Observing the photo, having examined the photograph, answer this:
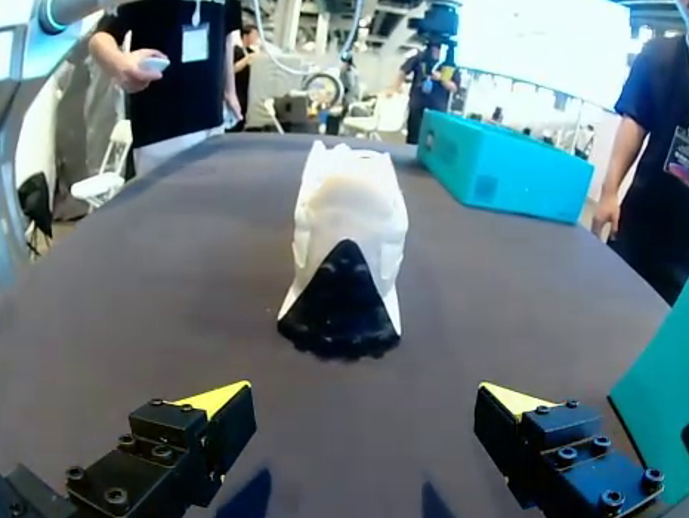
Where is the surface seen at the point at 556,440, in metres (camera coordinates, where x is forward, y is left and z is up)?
(0.054, -0.052, -0.044)

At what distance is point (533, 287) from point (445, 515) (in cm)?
27.9

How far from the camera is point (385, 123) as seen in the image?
306.3 centimetres

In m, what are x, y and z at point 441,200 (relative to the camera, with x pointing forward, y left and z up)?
(0.531, -0.171, 0.106)

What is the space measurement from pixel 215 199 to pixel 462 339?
0.397 meters

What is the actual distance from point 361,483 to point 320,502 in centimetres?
2.5

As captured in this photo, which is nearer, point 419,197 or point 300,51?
point 419,197

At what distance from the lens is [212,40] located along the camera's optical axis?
714mm

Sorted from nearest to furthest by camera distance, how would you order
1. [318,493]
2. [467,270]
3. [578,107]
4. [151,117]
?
1. [318,493]
2. [467,270]
3. [151,117]
4. [578,107]

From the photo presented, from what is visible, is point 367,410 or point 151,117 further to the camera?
point 151,117

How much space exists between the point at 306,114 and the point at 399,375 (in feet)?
9.480

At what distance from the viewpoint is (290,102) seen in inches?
102.60

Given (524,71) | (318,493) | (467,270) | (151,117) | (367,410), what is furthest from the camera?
(524,71)

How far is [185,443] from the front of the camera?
65mm

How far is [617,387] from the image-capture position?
0.554 feet

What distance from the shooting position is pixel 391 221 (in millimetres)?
188

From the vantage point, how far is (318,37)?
453.6 cm

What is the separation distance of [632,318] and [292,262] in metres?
0.435

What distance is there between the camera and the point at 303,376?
0.196 m

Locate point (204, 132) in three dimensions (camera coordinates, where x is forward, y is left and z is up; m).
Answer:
(0.894, 0.463, 0.418)

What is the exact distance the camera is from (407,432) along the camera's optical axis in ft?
0.536

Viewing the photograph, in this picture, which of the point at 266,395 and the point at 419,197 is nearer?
the point at 266,395

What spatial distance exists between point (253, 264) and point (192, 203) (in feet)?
0.677
